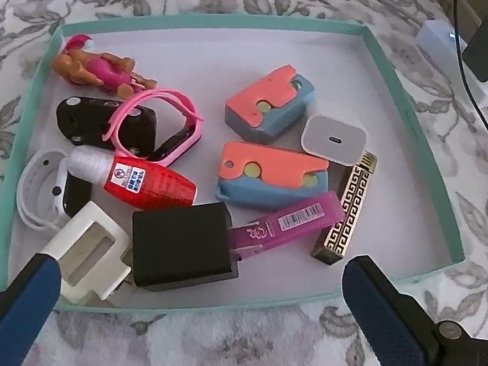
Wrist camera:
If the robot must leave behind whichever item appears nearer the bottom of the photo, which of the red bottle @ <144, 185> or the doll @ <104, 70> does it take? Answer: the doll
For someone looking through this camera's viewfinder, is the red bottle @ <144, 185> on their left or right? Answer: left
